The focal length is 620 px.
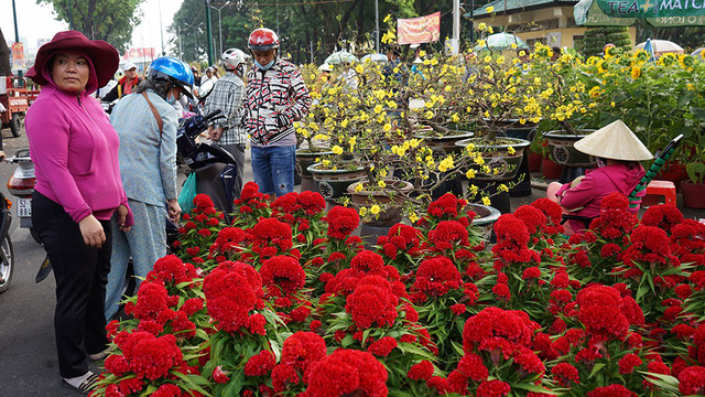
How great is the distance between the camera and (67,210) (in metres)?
3.24

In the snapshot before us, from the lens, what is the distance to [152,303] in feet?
7.73

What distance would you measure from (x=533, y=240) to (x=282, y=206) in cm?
178

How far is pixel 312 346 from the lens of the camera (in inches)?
76.1

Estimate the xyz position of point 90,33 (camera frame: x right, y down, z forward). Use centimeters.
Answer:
(-2542, -1600, 6012)

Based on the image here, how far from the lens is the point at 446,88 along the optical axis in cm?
757

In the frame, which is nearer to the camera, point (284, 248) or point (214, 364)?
point (214, 364)

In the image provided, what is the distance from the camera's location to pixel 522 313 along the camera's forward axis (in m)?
2.12

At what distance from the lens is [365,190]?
226 inches

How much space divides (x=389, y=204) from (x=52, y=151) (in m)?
2.82

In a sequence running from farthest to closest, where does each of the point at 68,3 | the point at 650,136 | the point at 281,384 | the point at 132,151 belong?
the point at 68,3, the point at 650,136, the point at 132,151, the point at 281,384

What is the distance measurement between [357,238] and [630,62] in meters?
6.08

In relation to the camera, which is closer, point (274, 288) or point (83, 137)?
point (274, 288)

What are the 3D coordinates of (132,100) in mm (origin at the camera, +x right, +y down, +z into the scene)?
(-1446, -641, 4070)

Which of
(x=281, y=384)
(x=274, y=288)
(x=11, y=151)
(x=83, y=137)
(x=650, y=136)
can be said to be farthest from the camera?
(x=11, y=151)

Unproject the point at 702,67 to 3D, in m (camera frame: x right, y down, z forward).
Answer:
(4.17, -1.56, 7.38)

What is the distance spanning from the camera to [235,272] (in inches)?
84.4

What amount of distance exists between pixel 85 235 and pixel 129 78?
31.6 feet

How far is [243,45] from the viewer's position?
7481cm

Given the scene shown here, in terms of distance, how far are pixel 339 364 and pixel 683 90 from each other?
704 centimetres

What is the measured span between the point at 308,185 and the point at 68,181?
16.4 feet

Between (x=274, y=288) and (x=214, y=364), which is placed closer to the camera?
(x=214, y=364)

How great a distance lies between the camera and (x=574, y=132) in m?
7.93
